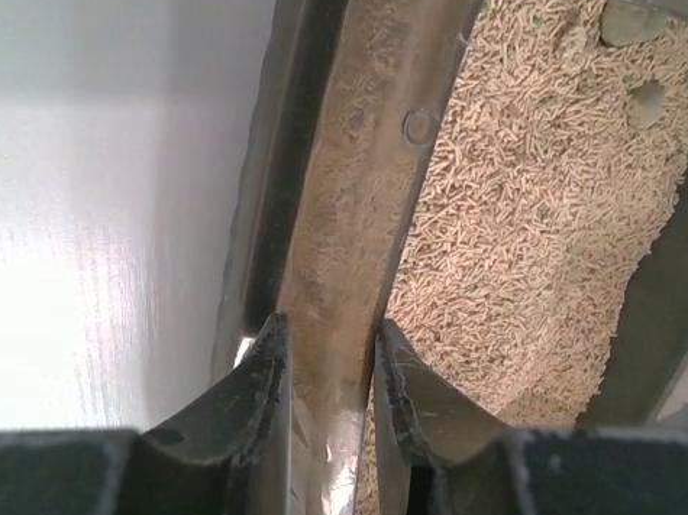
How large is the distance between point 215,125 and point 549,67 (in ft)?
0.44

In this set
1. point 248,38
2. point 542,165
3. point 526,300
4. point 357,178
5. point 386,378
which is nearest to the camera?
point 386,378

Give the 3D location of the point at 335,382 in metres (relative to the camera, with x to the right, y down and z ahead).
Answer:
(-0.002, 0.030, 0.134)

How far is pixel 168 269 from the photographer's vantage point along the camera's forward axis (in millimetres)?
196

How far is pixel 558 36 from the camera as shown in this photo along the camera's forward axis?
217mm

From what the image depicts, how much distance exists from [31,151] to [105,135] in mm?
20

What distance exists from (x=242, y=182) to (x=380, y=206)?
0.208 feet

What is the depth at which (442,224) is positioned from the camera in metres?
0.23

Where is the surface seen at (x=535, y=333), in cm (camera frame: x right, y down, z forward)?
(10.2, 4.1, 30.0)

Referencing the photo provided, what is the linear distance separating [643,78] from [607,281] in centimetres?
11.0

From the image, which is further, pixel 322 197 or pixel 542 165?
pixel 542 165

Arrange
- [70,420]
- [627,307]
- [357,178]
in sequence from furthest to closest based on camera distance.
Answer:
1. [627,307]
2. [70,420]
3. [357,178]

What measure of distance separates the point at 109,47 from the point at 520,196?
0.553 feet

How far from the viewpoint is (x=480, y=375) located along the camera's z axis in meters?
0.29

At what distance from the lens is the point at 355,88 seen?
12.3 centimetres

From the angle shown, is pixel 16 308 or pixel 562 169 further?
pixel 562 169

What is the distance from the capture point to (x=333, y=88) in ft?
0.41

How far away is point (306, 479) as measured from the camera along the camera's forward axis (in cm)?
13.6

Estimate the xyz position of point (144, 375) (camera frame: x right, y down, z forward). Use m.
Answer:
(-0.075, 0.044, 0.211)

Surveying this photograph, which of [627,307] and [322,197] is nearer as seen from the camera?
[322,197]

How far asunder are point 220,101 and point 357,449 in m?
0.11

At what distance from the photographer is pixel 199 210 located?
192mm

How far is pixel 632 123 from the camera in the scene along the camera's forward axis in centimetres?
25.5
